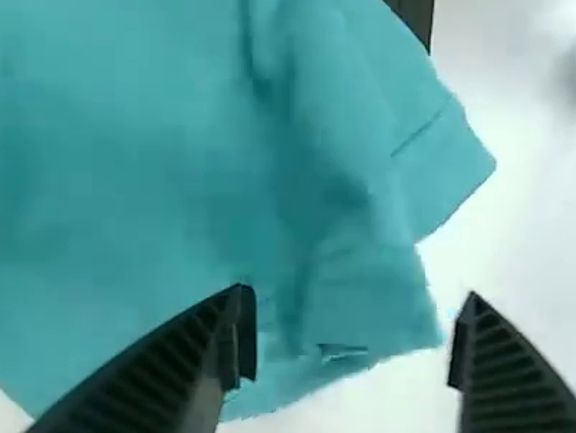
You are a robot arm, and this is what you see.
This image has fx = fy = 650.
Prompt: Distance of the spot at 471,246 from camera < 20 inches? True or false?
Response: True.

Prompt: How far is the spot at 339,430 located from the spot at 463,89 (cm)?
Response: That's roughly 12.5 centimeters.

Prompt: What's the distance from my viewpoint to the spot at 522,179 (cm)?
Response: About 20.8 centimeters.

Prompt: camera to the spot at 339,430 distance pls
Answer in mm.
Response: It's about 232 millimeters away.

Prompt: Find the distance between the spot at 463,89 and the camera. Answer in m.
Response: Around 0.198 meters.

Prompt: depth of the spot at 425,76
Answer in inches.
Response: Roughly 6.1 inches.

